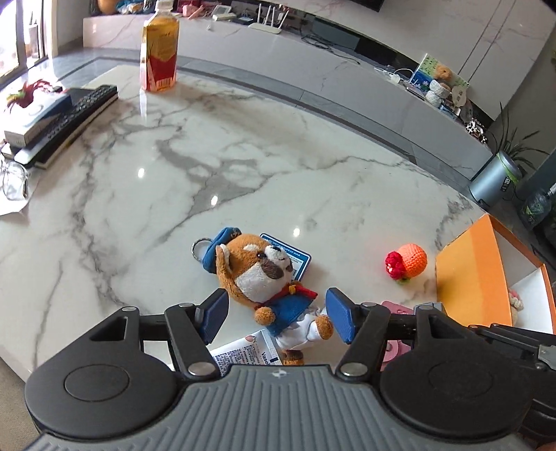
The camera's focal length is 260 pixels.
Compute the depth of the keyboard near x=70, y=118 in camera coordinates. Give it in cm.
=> 25.4 centimetres
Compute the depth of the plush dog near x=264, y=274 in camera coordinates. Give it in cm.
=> 18.9 centimetres
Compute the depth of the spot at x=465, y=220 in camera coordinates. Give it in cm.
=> 42.9 centimetres
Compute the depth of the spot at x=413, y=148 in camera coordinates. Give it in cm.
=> 143.1 centimetres
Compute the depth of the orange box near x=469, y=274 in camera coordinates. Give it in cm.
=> 24.5 centimetres
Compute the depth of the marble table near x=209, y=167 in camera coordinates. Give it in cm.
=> 30.6 centimetres
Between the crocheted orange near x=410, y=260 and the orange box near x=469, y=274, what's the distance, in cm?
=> 8.4 centimetres
